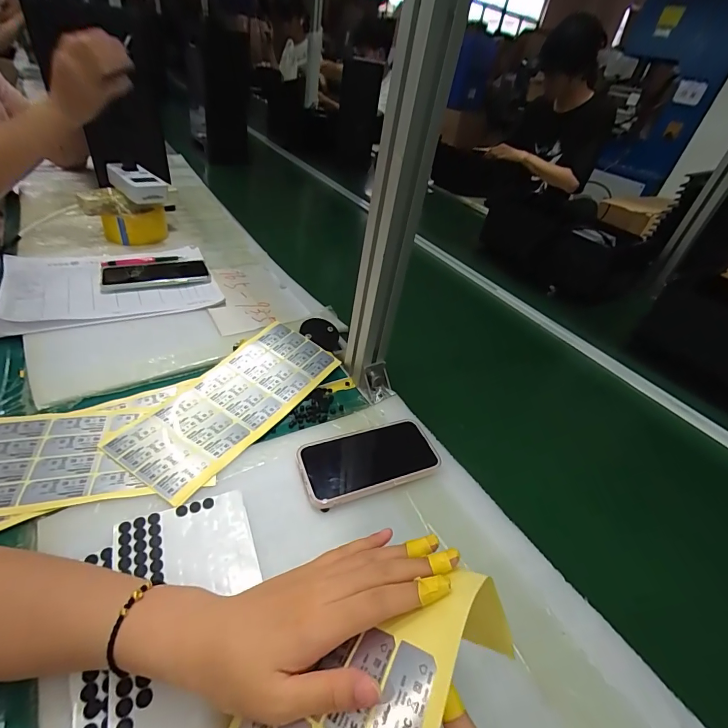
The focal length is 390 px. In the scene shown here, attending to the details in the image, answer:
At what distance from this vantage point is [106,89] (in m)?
0.604

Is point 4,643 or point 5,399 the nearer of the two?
point 4,643

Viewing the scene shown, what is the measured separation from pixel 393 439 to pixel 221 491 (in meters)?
0.298

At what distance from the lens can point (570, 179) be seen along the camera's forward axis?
147.3 centimetres

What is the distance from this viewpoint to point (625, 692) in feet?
0.989

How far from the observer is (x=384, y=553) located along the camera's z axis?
0.261 meters

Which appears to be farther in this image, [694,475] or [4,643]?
[694,475]

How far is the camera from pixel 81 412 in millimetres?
435

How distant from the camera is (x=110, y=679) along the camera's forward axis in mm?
265

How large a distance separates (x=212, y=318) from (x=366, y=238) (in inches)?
11.33

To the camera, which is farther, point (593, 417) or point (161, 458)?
point (593, 417)

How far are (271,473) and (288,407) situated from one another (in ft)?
0.334

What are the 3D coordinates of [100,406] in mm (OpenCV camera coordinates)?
(-301, 49, 445)

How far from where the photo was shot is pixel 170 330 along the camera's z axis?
56.4cm

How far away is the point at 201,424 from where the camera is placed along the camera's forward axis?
0.445m

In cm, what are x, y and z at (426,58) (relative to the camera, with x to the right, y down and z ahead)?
(5.1, -25.0, 31.9)

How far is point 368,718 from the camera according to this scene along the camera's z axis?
20.6 centimetres

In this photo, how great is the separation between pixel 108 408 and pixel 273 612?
0.330 meters

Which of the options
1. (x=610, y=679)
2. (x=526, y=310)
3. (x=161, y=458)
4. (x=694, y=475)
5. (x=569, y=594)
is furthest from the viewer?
(x=526, y=310)

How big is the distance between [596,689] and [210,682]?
0.946 feet

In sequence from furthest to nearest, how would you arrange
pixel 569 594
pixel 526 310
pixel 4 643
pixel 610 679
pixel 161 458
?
1. pixel 526 310
2. pixel 161 458
3. pixel 569 594
4. pixel 610 679
5. pixel 4 643

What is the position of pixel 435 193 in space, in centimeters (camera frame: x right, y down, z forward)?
(27.8, -66.1, 151.1)

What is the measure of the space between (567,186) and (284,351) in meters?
1.490
